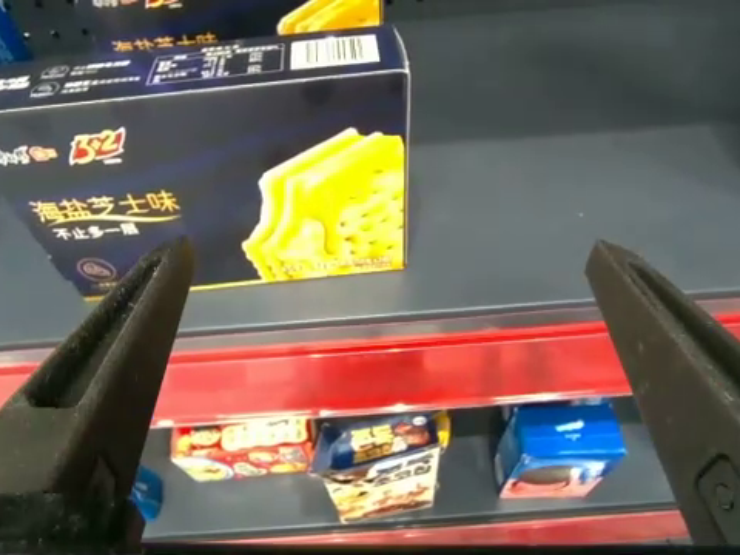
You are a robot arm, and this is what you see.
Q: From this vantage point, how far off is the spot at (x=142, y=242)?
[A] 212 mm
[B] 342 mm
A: A
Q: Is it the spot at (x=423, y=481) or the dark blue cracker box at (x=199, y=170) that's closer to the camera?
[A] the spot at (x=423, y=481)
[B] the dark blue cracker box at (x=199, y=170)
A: B
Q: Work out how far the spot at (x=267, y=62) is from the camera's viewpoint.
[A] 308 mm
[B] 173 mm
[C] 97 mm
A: B
